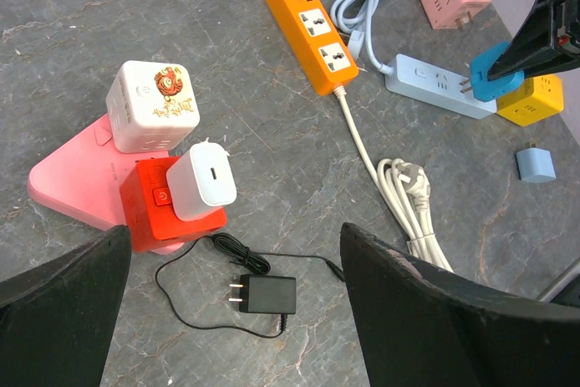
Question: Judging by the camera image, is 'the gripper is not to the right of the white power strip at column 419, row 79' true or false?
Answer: true

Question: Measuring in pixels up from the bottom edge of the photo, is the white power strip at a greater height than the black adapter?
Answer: yes

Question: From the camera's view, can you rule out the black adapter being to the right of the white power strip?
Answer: yes

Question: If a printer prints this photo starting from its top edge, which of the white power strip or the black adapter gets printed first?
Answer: the white power strip

